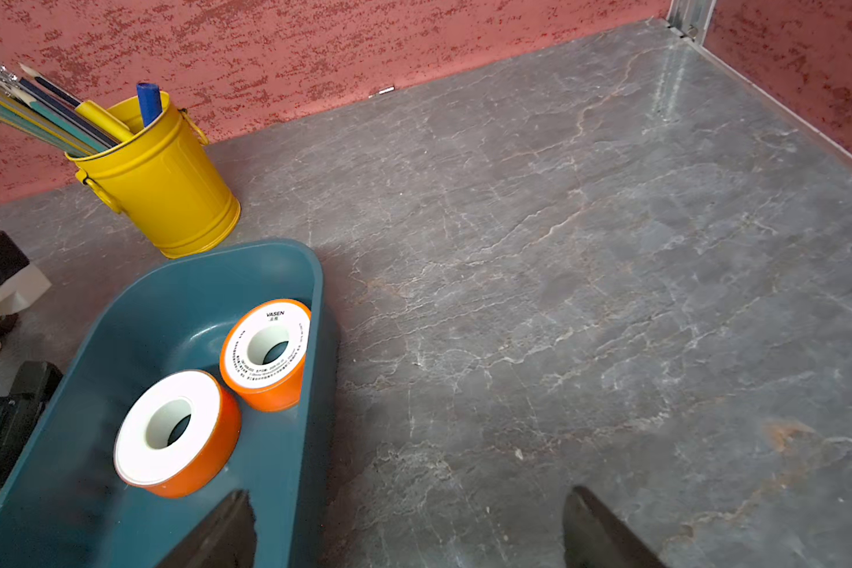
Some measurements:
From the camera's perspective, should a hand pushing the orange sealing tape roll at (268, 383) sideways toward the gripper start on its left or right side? Left
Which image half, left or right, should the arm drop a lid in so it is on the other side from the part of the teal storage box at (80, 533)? Right
